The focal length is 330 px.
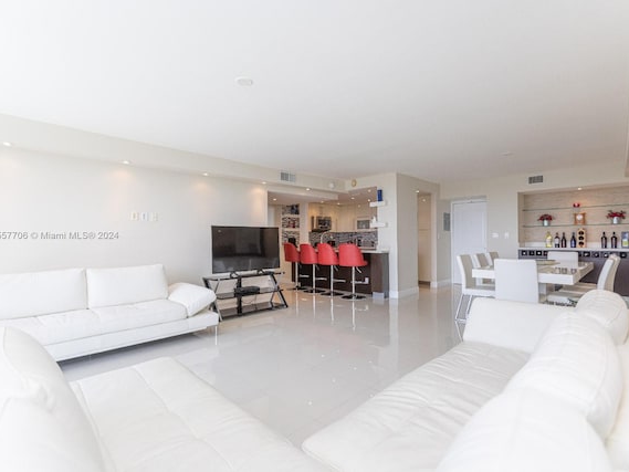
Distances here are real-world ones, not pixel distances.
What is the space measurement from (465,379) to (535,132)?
3591 millimetres

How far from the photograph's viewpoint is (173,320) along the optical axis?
3.76 m

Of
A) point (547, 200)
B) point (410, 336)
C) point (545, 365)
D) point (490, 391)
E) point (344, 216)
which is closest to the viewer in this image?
point (545, 365)

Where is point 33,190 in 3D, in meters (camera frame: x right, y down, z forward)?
(-3.28, -0.53, 4.05)

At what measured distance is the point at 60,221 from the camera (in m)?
4.20

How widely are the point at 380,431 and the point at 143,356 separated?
3020 millimetres

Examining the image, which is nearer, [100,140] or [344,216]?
[100,140]

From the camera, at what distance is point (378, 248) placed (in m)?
6.62

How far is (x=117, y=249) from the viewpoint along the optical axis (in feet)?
15.2

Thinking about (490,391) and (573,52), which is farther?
(573,52)

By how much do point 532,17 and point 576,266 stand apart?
3752mm

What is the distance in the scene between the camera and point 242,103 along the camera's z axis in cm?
319

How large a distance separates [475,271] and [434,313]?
3.18 feet

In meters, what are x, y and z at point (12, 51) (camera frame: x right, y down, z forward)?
(-2.07, -1.27, 2.38)

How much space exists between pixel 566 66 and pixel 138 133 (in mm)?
4387

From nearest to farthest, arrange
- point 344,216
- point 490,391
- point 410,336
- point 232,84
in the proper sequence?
point 490,391 < point 232,84 < point 410,336 < point 344,216

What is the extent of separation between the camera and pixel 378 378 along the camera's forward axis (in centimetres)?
272

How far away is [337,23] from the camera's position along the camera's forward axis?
2020 millimetres

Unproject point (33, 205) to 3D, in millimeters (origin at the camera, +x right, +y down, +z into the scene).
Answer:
(-3274, -363, 4035)

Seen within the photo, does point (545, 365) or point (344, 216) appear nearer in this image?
point (545, 365)

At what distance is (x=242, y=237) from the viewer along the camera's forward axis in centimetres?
544

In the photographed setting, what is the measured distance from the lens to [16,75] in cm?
274

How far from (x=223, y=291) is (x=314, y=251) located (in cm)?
192
